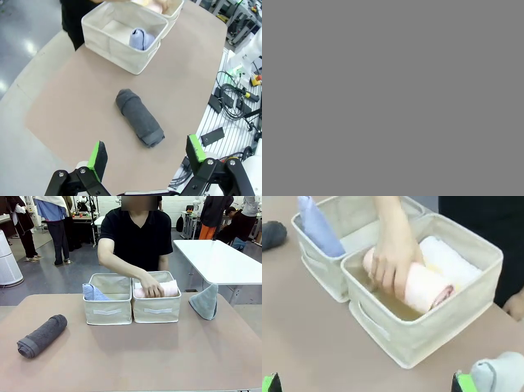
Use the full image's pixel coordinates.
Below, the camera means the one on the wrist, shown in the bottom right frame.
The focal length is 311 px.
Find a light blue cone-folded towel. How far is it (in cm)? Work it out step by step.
Location: (320, 225)
Edge pixels: (305, 234), (326, 221)
Apparent size = √((326 − 305)² + (234 − 221)²) = 25 px
Actual size ≈ 6.0 cm
Depth = focal length × actual size / apparent size = 311 × 6.0 / 25 = 74.6 cm
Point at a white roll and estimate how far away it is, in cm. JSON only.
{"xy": [450, 258], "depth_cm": 68.8}
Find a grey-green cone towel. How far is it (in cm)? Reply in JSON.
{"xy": [499, 379], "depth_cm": 39.8}
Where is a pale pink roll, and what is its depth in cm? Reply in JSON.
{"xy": [421, 286], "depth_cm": 55.7}
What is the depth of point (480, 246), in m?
0.634
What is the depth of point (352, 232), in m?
0.898
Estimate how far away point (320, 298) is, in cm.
75.2
